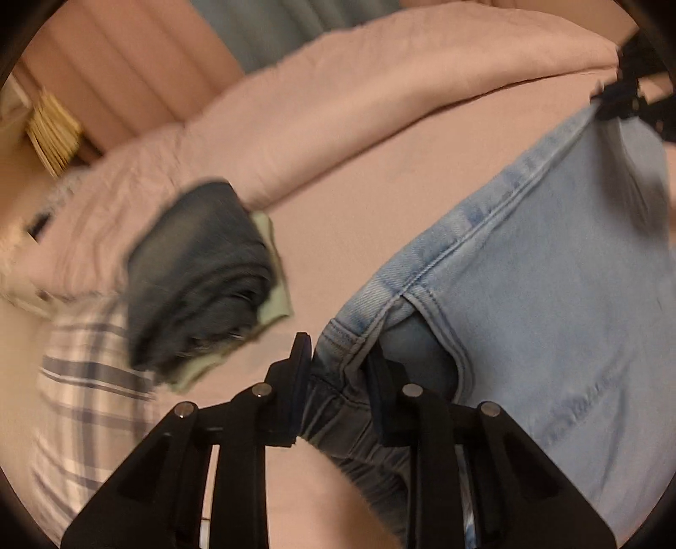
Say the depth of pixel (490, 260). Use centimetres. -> 12.4 centimetres
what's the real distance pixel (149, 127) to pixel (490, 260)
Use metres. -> 0.917 metres
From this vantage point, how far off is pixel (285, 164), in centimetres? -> 27.0 centimetres
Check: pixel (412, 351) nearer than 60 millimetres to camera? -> No
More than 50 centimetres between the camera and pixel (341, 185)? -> No
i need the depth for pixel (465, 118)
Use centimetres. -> 26.5 centimetres
